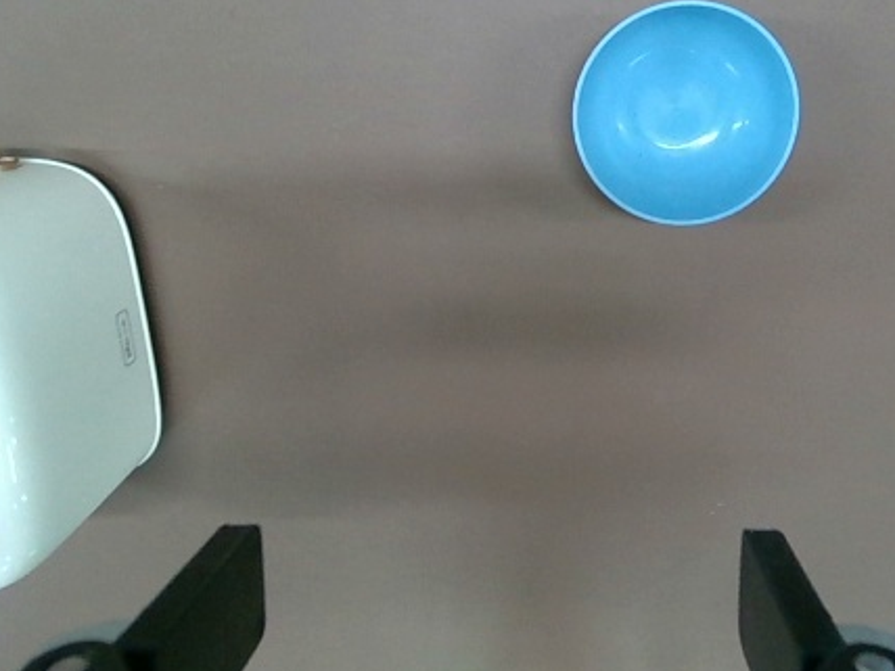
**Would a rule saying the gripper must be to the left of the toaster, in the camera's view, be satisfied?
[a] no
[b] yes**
a

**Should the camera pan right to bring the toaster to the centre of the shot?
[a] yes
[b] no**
b

